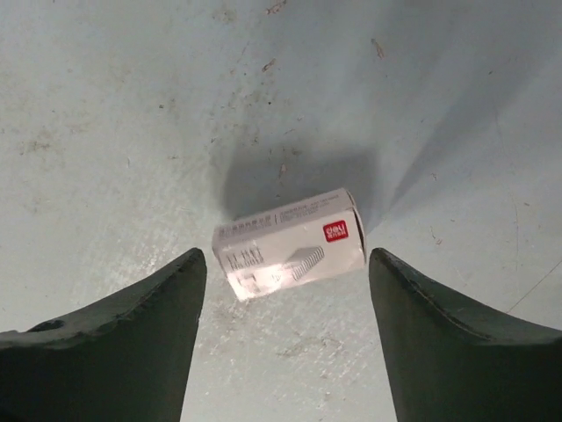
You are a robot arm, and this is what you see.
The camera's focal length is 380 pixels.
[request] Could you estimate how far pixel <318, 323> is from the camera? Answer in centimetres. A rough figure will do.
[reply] 19 centimetres
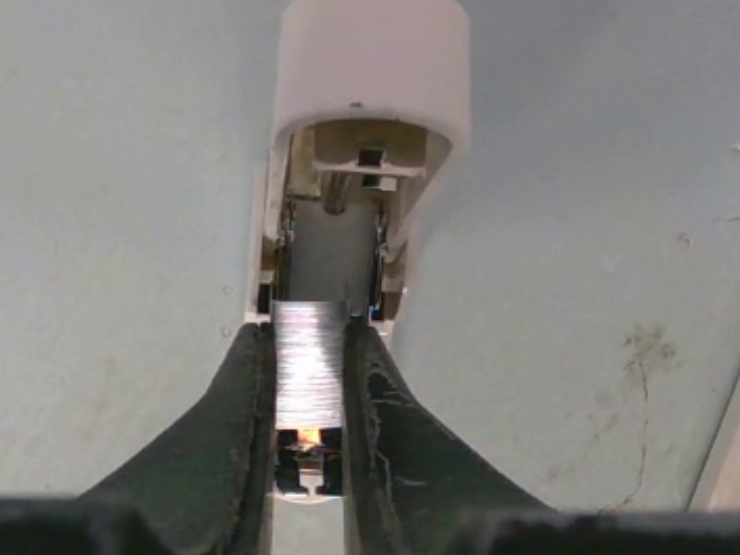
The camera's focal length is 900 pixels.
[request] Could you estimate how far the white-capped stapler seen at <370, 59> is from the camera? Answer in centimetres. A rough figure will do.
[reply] 10 centimetres
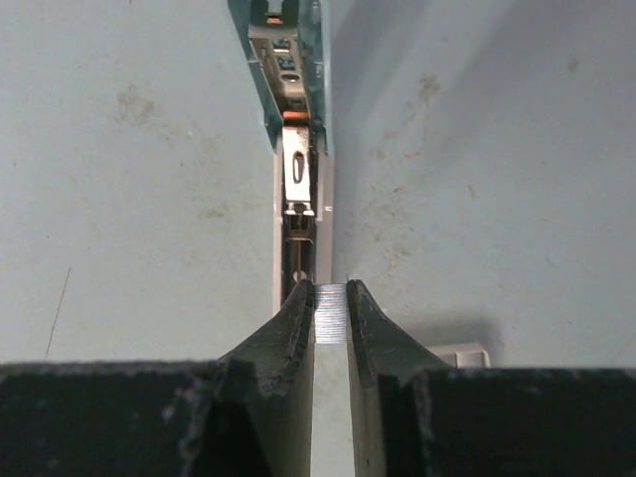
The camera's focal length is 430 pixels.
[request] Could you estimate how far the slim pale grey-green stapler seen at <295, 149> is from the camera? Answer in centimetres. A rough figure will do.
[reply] 18 centimetres
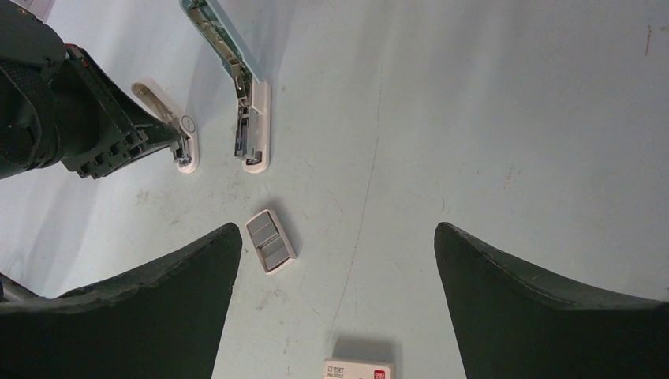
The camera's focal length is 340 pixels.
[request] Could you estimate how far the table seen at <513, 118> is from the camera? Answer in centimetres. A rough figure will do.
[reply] 28 centimetres
